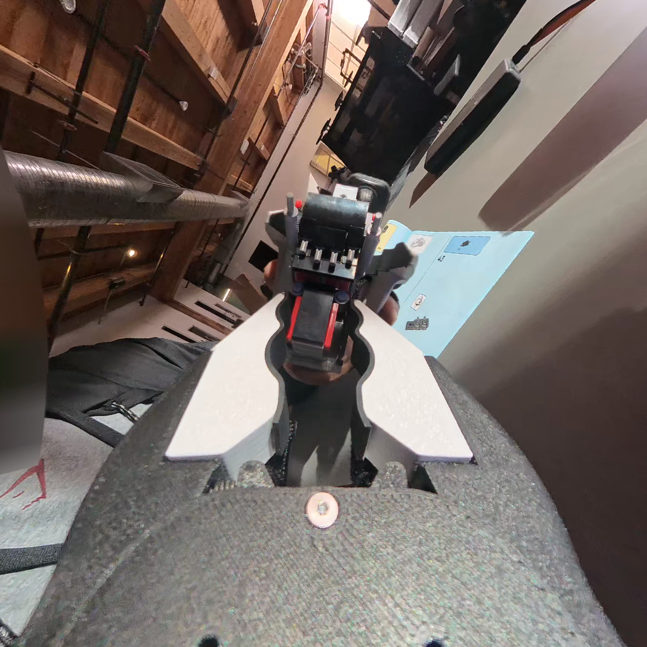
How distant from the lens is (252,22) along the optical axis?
4333 mm

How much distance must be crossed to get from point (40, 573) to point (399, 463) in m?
0.311

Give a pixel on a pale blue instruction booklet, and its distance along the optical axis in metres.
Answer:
(465, 280), 0.217 metres

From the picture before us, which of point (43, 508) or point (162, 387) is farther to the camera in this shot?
point (162, 387)

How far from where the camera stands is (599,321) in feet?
0.395

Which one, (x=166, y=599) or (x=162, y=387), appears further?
(x=162, y=387)

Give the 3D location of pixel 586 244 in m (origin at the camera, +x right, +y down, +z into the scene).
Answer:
(0.140, -0.042, 0.144)

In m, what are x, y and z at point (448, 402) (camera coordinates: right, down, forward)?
(0.036, 0.022, 0.078)

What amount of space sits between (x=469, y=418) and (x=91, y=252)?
536.4 centimetres

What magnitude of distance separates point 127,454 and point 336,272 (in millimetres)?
104

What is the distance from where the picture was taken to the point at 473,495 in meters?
0.057

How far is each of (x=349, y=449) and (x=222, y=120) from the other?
6.049m

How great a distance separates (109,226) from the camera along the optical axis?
11.916 ft

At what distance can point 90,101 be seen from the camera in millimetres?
2493

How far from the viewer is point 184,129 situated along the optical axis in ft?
14.855

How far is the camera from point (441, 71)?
109.7 cm

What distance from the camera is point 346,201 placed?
12.9cm

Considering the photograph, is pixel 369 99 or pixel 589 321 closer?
pixel 589 321
